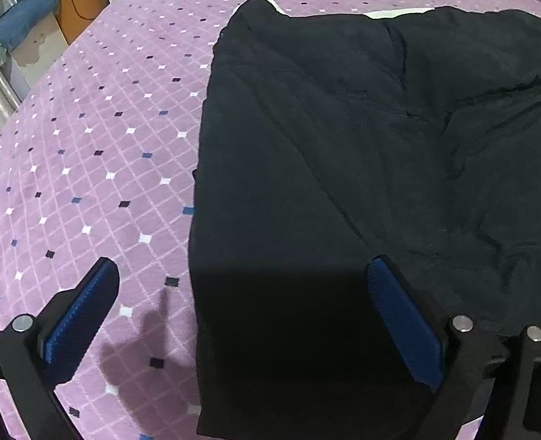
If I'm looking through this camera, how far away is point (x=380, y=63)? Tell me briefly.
Maybe 7 in.
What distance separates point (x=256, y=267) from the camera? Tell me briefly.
Roughly 5 in from the viewpoint.
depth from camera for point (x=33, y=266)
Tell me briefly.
Point (x=33, y=266) sits about 6 in away.
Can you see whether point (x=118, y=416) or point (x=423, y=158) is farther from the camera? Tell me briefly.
The more distant is point (x=423, y=158).
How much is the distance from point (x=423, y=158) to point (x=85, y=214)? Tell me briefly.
Looks like 8 in.
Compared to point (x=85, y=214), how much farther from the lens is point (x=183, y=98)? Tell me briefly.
by 2 in
